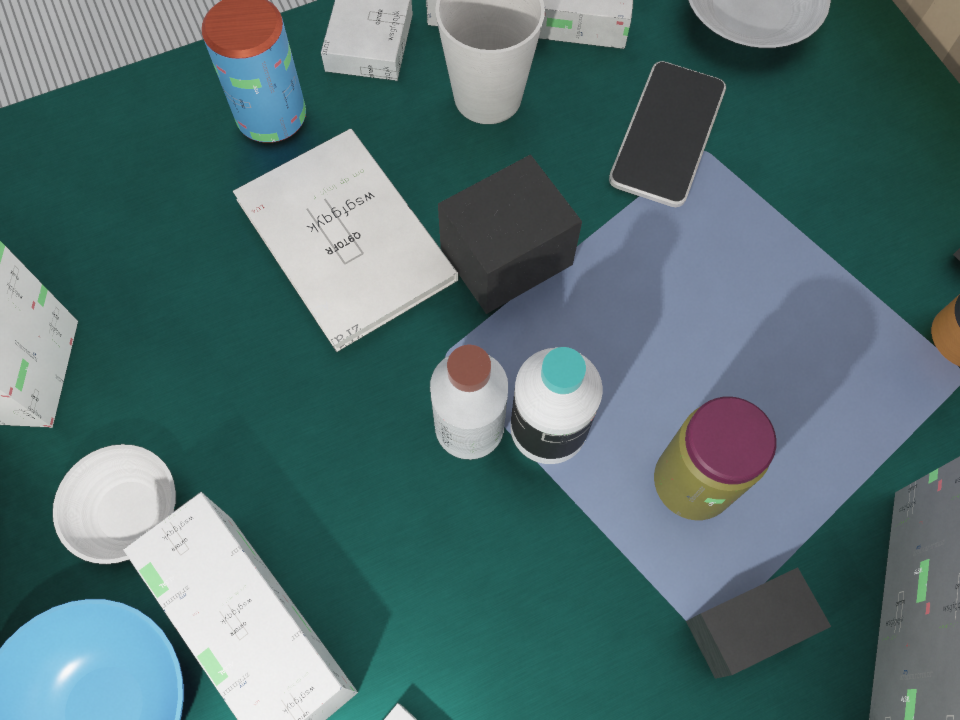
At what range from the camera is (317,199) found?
0.801 meters

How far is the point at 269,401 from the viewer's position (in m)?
0.744

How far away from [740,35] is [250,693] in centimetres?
73.1

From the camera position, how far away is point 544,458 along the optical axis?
71.3 centimetres

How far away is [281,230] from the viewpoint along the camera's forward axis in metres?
0.789

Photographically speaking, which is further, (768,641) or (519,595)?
(519,595)

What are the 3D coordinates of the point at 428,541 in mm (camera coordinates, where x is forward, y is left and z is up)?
(702, 40, -141)

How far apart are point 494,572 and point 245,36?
18.57 inches

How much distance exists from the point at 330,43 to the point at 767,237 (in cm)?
44.1

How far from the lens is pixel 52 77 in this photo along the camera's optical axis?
1759mm

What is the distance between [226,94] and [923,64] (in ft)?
2.170

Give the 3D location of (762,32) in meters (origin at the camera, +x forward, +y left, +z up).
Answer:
(0.889, -0.277, 0.322)

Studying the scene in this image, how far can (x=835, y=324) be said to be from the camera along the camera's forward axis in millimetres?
775

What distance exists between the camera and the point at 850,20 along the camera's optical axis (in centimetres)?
90.1

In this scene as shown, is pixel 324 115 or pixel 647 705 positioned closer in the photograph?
pixel 647 705

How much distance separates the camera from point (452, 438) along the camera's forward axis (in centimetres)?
68.5

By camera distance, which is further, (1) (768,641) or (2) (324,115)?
(2) (324,115)
